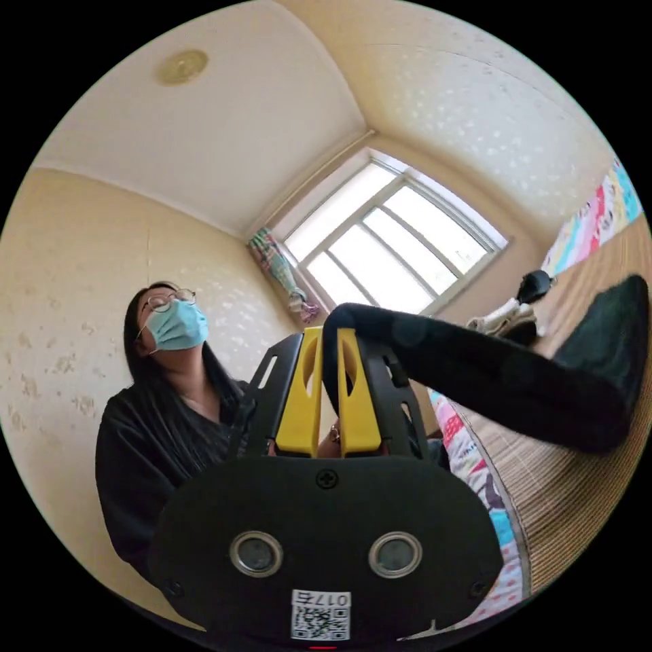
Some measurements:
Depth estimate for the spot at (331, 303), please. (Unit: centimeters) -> Around 190.9 centimeters
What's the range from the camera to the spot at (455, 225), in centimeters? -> Around 145.9 centimeters
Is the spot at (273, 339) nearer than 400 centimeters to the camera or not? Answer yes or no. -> Yes
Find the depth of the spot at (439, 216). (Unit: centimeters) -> Around 152.2 centimeters
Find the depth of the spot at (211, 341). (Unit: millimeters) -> Around 1062 millimeters
